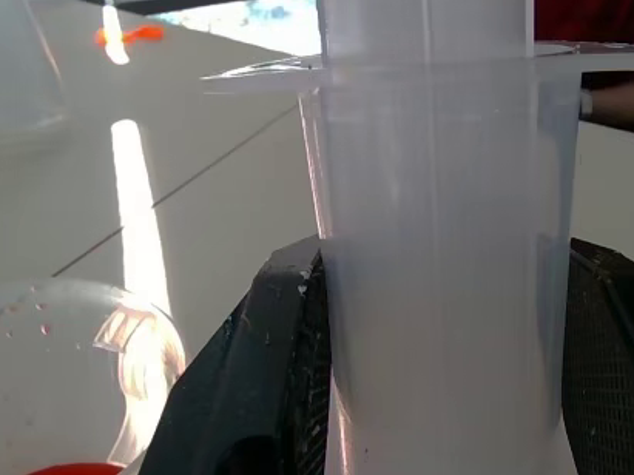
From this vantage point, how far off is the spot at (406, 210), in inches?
3.1 inches
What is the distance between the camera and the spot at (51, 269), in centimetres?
33.3 centimetres
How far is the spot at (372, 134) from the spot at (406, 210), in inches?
0.4 inches
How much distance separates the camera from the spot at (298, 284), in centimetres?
7.8 centimetres
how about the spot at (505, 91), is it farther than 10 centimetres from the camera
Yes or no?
no
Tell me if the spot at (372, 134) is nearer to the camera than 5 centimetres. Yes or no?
no
